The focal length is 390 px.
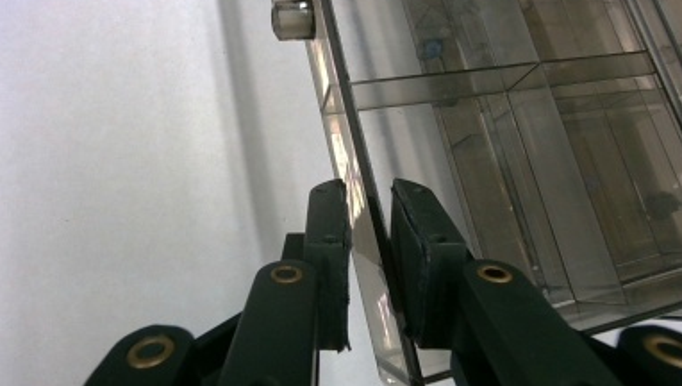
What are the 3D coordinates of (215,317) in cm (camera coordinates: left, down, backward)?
(5.0, 5.0, -15.5)

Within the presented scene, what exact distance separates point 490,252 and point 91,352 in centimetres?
16.8

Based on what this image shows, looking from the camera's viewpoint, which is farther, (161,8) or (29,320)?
(161,8)

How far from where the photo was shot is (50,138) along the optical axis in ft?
0.510

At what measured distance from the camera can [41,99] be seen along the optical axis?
6.23 inches

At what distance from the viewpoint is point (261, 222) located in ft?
0.557

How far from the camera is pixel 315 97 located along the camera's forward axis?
0.628ft

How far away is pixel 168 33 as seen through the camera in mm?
180

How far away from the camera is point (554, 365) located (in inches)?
2.04

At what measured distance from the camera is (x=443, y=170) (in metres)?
0.196

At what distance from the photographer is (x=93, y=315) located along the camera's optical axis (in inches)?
5.69

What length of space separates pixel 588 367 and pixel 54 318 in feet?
0.545

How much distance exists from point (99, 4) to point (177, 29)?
3.6cm

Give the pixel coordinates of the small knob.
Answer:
(290, 15)

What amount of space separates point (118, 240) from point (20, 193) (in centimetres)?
4.1

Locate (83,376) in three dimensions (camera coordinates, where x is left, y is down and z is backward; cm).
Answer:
(9.4, 6.6, -13.9)

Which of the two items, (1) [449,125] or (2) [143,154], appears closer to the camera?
(2) [143,154]

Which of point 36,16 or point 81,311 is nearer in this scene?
point 81,311
